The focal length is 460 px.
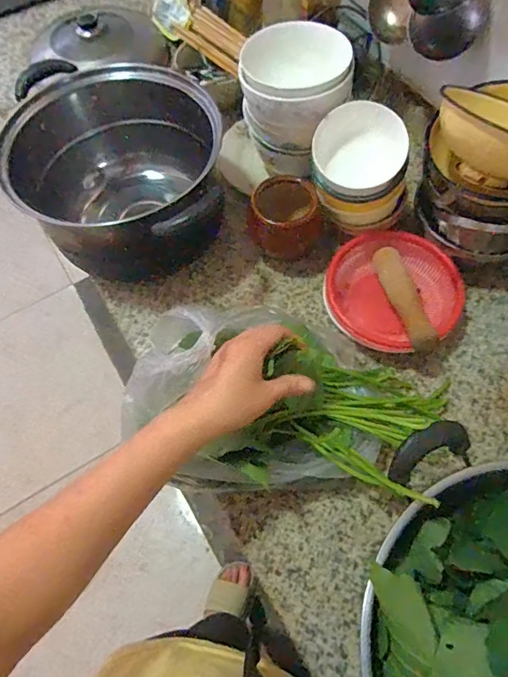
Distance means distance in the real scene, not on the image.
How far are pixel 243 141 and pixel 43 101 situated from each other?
0.31 m

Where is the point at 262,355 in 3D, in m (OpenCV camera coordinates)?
(0.008, 0.015, 0.404)

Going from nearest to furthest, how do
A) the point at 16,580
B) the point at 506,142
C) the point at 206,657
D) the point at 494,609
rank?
1. the point at 16,580
2. the point at 494,609
3. the point at 206,657
4. the point at 506,142

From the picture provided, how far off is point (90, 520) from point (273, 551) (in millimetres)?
250

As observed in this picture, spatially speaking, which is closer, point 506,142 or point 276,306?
point 506,142

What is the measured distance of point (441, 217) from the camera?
0.60 metres

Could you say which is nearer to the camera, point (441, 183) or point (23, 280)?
point (441, 183)

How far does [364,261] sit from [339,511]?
337 millimetres

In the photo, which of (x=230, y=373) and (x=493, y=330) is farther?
(x=493, y=330)

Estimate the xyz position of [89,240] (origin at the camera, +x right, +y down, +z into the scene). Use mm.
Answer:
(-218, -131, 627)

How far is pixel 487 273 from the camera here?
2.002 ft

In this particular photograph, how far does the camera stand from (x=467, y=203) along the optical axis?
55.3 centimetres

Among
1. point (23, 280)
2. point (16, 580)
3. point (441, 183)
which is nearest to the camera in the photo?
point (16, 580)

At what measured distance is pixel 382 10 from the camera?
678 millimetres

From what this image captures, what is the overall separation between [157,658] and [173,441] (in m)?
0.23

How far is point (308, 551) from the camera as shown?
1.689 feet

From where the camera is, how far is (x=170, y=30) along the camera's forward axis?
913 mm

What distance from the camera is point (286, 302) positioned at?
25.63 inches

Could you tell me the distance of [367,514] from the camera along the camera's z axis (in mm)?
525

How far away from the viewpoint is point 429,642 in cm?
38.1

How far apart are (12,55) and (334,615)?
1089mm

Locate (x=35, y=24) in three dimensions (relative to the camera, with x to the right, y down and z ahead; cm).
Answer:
(-43.7, -63.3, 95.0)

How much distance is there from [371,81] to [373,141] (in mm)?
349
